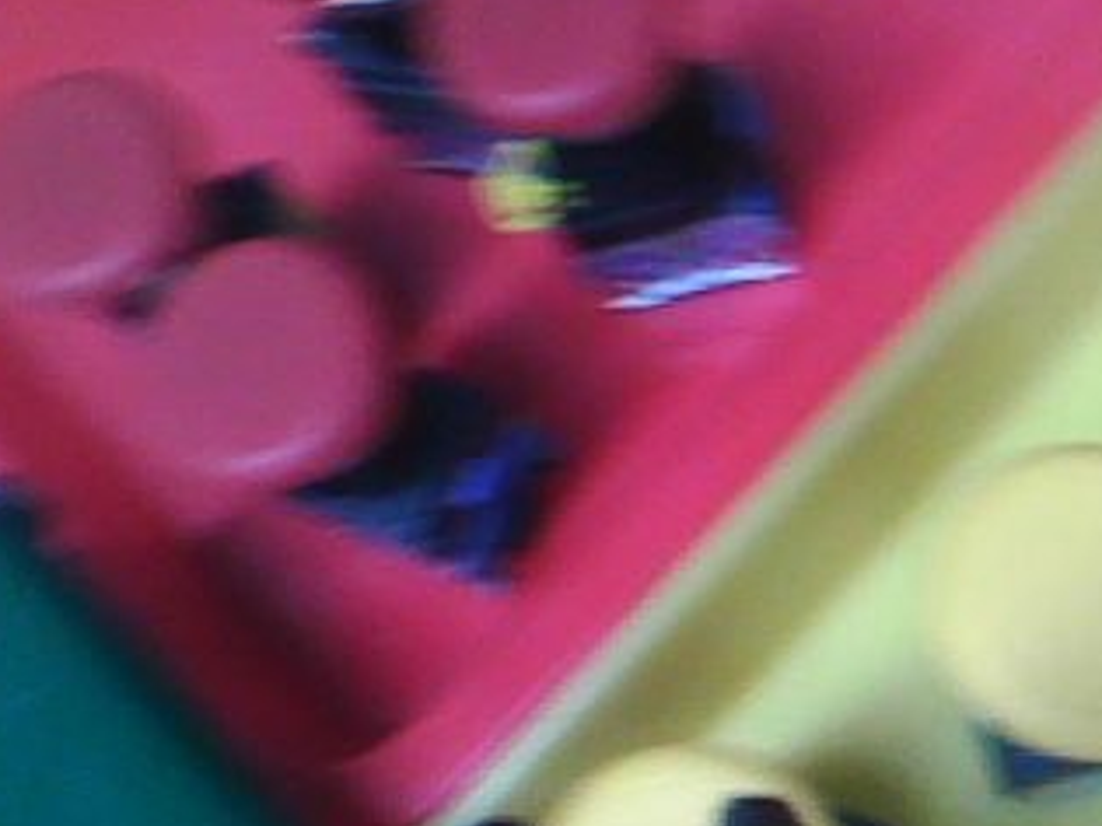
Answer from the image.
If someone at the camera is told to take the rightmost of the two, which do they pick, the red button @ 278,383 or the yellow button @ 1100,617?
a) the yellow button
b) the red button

a

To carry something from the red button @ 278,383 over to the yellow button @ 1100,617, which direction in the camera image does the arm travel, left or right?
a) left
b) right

b

